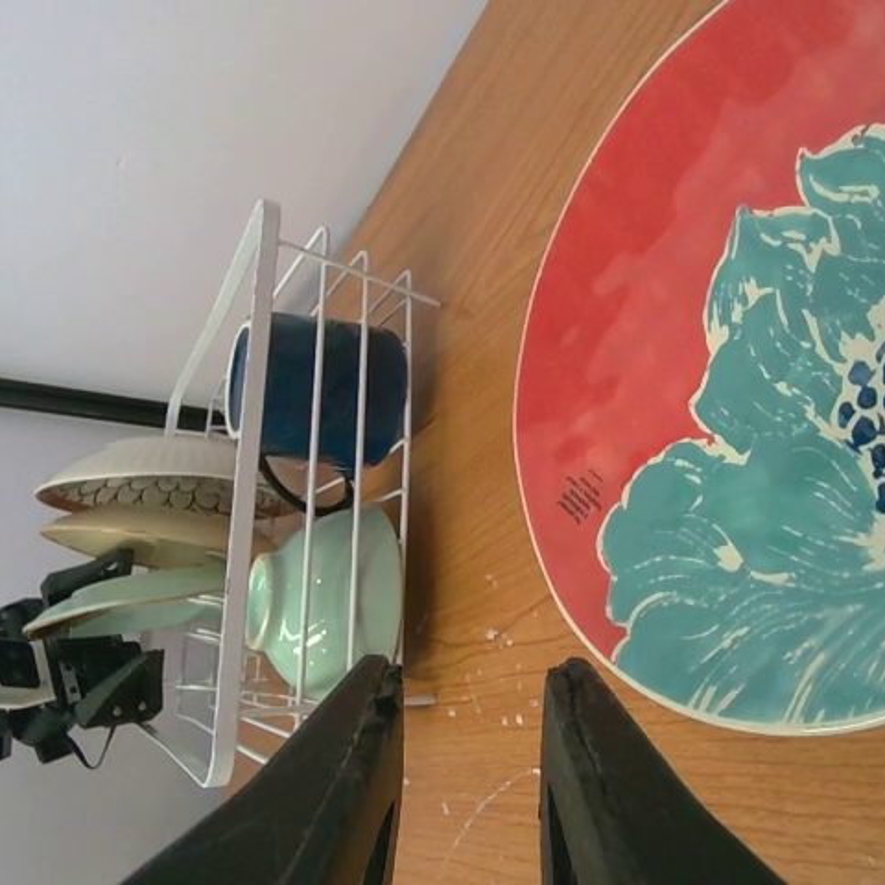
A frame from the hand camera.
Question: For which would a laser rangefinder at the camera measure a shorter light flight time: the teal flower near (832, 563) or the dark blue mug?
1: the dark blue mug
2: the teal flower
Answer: 2: the teal flower

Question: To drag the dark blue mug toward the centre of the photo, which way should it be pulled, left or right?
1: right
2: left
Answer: 1: right

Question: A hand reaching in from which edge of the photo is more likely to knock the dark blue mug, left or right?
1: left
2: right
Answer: 1: left

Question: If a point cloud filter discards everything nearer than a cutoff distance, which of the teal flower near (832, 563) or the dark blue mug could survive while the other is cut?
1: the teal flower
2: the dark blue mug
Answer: 2: the dark blue mug

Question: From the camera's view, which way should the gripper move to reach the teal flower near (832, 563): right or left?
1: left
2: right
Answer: 2: right

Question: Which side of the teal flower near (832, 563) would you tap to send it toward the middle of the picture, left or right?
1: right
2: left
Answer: 1: right

